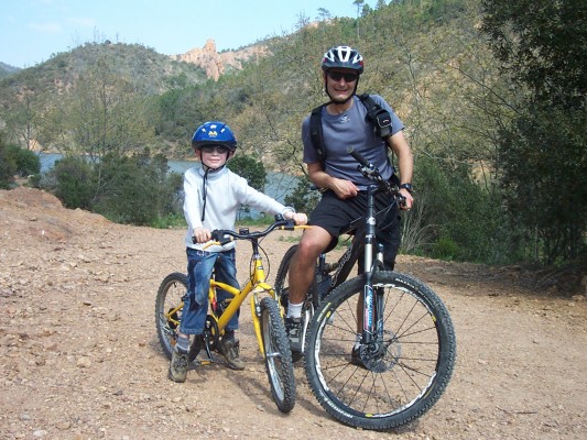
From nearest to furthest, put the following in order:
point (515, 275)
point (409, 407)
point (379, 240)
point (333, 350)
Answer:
point (409, 407) < point (379, 240) < point (333, 350) < point (515, 275)

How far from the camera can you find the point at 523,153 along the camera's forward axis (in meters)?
7.52

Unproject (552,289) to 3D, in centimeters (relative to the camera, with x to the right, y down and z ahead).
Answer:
(331, 89, 791)

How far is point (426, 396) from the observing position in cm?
339

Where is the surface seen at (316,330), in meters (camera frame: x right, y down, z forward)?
(0.13, 0.64, 3.56)

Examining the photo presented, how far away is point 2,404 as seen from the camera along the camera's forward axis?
3.52m

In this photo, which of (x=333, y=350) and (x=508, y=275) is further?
(x=508, y=275)

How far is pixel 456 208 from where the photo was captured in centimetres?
1426

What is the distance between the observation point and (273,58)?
21.4 metres

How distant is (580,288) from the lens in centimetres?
766

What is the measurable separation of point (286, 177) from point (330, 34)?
16.9ft

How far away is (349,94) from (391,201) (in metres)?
0.74

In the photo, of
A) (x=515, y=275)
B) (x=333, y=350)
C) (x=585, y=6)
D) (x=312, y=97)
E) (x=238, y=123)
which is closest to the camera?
(x=333, y=350)

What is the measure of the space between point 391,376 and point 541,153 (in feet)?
13.5

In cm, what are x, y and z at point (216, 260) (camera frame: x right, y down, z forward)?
(-53, 27, 420)

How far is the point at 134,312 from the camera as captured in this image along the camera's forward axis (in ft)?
19.6

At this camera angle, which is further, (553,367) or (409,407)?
(553,367)

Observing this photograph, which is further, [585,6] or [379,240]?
[585,6]

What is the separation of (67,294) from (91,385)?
2.73 m

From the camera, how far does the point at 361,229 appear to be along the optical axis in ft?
12.5

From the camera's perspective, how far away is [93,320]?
5.53 metres

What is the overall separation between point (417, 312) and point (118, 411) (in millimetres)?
3119

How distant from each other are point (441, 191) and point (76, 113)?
24.6 m
